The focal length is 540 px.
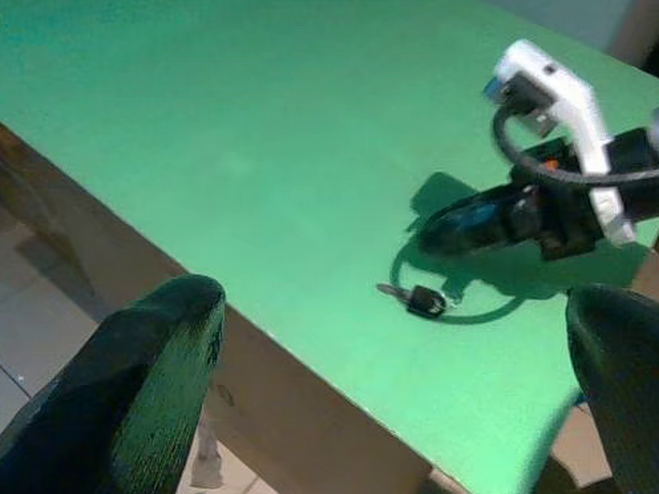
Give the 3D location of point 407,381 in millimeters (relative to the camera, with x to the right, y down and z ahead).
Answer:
(43, 75, 294)

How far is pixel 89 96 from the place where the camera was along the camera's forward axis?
0.42 meters

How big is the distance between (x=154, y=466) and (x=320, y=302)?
0.816 ft

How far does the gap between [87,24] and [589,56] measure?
1.576 feet

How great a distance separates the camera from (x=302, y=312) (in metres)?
0.32

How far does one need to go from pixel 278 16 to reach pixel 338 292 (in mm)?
322

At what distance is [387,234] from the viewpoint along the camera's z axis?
358mm

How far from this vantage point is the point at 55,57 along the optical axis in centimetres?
44.5

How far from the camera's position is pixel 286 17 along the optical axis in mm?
522

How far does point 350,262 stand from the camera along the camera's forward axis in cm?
34.1

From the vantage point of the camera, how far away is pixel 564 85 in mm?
244

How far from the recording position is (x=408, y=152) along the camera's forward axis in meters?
0.41

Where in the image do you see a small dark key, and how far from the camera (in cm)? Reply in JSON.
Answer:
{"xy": [423, 298], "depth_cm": 32.3}

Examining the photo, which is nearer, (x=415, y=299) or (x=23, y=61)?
(x=415, y=299)

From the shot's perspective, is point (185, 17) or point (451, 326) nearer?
point (451, 326)

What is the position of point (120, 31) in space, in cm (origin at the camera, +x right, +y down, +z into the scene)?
(-18.4, -18.9, 48.1)

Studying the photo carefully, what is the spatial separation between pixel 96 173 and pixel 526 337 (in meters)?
0.30

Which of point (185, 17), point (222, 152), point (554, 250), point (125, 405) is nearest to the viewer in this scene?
point (125, 405)
